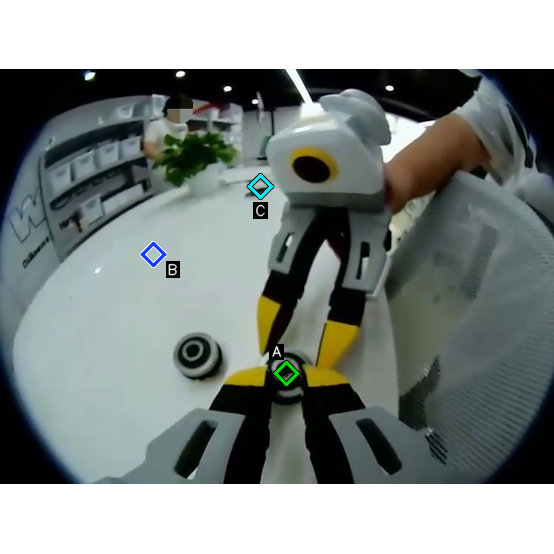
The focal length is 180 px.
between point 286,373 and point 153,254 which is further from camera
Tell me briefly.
Looking at point 286,373 and point 153,254, the one further back is point 153,254.
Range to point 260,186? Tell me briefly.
In this image, the depth of point 260,186 is roughly 69.7 centimeters.
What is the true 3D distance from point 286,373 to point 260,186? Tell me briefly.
Going straight from point 286,373 to point 260,186 covers 74.8 centimeters.
